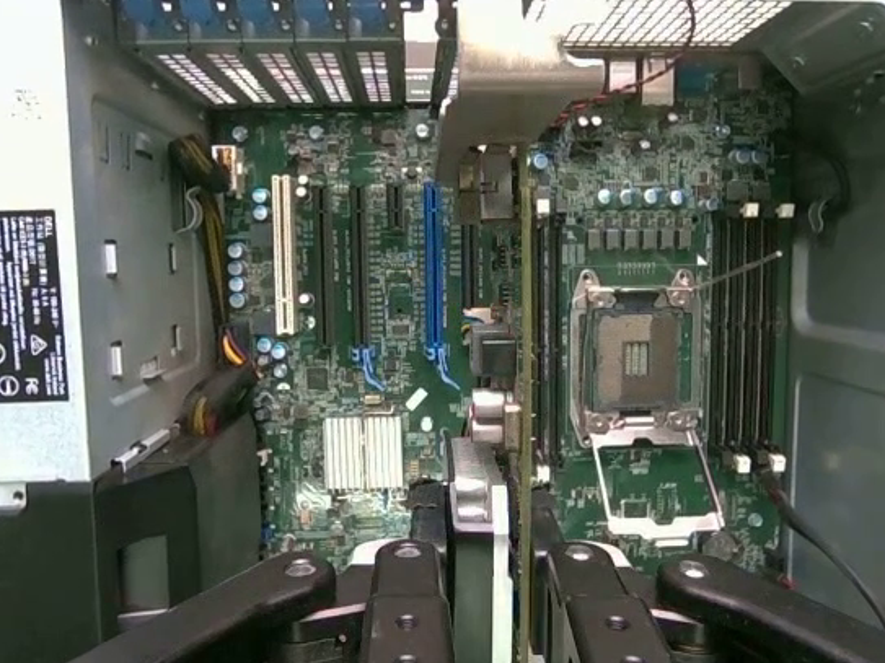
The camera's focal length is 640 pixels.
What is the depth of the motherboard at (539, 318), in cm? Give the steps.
Physical size ≈ 31.9 cm
Edges: (230, 318), (786, 318)
Size in the image = 786 - 230 = 556 px
Depth = focal length * physical size / size in the image = 640 * 31.9 / 556 = 36.7 cm
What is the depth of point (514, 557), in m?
0.12
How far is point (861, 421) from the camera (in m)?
0.32
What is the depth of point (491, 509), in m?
0.13
